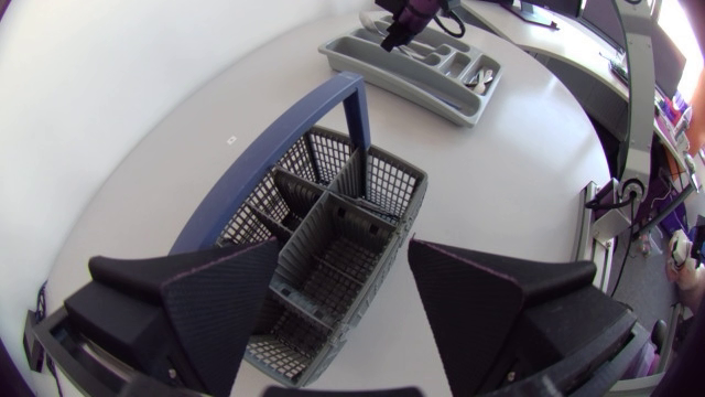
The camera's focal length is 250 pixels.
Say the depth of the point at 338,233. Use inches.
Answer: 11.7 inches.
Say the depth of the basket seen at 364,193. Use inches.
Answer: 12.0 inches.
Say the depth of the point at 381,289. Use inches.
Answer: 11.0 inches.
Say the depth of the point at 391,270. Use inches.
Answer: 11.5 inches.
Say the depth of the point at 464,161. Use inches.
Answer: 14.5 inches.
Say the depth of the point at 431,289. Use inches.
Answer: 3.5 inches.
